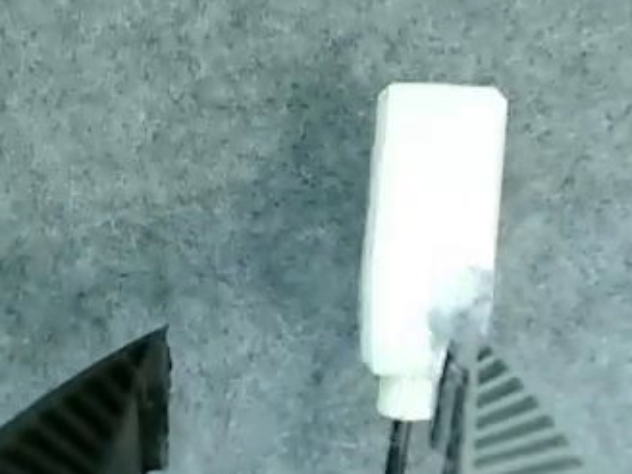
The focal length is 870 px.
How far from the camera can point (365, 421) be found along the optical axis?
18.0 centimetres

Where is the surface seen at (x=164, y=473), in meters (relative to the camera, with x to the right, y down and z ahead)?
(-0.032, 0.051, 0.185)

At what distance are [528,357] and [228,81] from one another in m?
0.08

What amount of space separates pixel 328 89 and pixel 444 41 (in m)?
0.02

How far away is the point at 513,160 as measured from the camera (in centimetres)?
17.7

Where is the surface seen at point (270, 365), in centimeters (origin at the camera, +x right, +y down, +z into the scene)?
(-0.9, 2.7, 18.2)

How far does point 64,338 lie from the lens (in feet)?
0.61

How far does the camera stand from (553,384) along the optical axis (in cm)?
17.7

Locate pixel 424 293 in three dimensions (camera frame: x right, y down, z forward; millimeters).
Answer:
(17, 9, 143)

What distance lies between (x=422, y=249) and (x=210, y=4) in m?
0.08

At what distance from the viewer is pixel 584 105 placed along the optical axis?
0.18 metres

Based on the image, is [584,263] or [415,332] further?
[584,263]

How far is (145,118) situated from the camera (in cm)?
18.4

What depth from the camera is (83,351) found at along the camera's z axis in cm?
18.6

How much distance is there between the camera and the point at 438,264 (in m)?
0.14

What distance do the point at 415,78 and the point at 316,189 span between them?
30mm

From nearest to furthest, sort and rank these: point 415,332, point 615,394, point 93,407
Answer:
1. point 93,407
2. point 415,332
3. point 615,394

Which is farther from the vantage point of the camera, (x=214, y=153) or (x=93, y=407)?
(x=214, y=153)

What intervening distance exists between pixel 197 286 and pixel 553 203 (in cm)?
7.3

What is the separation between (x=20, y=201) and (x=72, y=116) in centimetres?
2.2

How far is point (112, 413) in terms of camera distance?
11.3 cm

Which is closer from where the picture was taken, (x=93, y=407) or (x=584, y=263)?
(x=93, y=407)

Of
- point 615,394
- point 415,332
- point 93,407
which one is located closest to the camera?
point 93,407
